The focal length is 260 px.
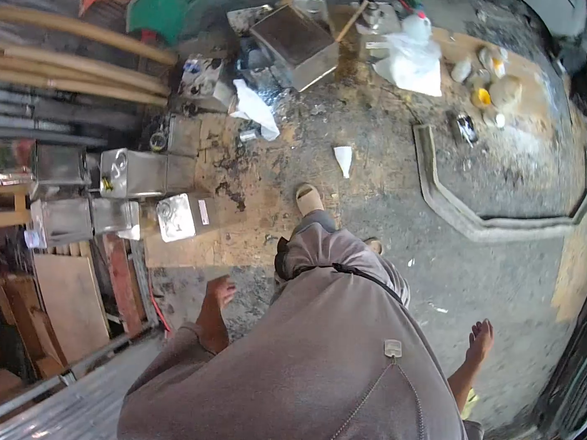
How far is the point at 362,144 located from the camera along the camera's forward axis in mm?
1317

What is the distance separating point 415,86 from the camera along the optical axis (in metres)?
1.153

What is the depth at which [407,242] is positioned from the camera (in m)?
1.331

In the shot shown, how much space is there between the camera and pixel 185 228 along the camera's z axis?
4.125 feet

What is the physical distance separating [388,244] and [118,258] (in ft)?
5.711

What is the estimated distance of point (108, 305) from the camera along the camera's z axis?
1.478m

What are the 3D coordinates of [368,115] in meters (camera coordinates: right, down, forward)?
(0.423, -0.566, 1.287)

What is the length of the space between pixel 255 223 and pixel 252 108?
670mm

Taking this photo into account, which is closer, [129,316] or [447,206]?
[447,206]

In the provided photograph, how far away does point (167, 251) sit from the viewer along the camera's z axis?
63.47 inches

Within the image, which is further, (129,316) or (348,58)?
(129,316)

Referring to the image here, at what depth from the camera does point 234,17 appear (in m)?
0.913

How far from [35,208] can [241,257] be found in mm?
1251

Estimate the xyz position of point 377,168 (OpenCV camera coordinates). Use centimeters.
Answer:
(45.5, -27.6, 131.6)

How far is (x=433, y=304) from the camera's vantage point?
132.7cm

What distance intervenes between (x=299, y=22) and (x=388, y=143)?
77.3 centimetres

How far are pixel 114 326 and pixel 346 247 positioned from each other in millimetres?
1753

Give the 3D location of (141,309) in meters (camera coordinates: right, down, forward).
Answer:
(-1.122, 0.688, 1.599)

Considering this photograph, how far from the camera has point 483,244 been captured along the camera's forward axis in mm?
1211

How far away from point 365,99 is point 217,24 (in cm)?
114.3
